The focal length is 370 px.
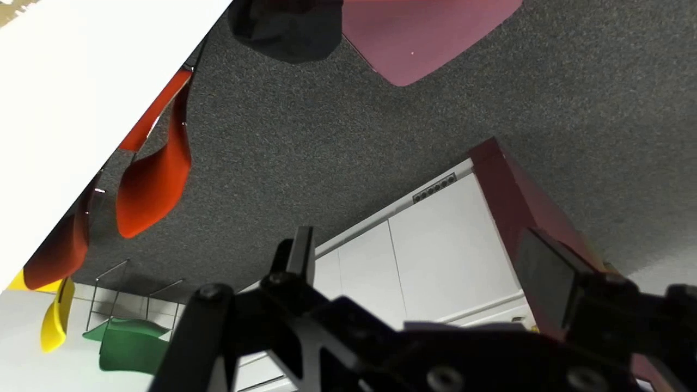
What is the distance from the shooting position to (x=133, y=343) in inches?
98.75

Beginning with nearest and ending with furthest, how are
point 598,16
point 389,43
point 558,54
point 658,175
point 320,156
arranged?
point 389,43 < point 598,16 < point 558,54 < point 320,156 < point 658,175

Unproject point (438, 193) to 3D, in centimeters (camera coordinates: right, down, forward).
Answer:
(56.6, -1.1, 220.2)

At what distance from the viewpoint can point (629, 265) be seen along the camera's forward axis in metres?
3.857

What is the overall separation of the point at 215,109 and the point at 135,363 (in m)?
1.834

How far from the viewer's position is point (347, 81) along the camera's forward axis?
5.508 feet

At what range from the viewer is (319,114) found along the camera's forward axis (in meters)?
1.817

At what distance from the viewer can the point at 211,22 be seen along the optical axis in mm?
667

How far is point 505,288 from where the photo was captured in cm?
171.5

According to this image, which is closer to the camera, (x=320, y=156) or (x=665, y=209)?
(x=320, y=156)

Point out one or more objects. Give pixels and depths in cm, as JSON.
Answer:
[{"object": "pink chair", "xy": [425, 41], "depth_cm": 103.8}, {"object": "jersey", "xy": [288, 30], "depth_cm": 63.6}]

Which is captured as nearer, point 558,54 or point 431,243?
point 558,54

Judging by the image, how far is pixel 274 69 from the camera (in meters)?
1.596

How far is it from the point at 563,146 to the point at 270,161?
1.716 m

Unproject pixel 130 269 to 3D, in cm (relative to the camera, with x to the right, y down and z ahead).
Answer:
(-163.3, 56.8, 286.5)

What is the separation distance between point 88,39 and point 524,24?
1550 mm

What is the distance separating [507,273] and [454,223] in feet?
1.309

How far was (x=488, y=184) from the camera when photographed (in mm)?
1974
